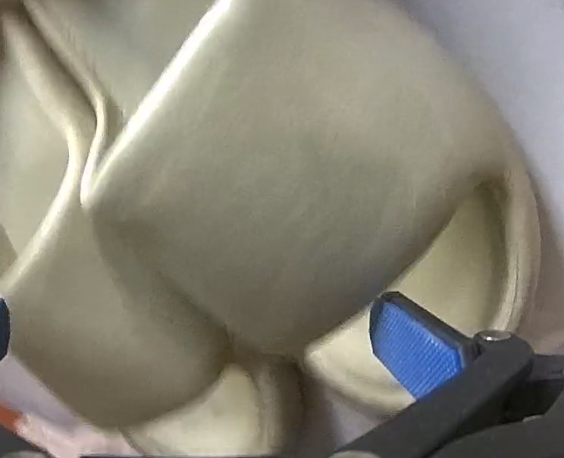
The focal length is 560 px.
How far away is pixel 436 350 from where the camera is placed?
10.7 centimetres

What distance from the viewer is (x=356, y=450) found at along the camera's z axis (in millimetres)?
65

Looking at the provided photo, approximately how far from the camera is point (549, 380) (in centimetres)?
8.7

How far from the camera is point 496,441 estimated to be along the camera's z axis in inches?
2.53

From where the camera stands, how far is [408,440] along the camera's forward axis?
0.07 m

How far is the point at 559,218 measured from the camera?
16.4cm

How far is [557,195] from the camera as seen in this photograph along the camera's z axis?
16.2 cm

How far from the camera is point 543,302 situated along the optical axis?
17.5 cm

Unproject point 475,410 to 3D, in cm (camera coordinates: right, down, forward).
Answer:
(2.8, 2.6, 7.5)

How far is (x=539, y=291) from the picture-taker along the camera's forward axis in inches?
6.84

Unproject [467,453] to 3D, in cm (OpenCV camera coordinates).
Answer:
(2.3, 2.7, 6.3)
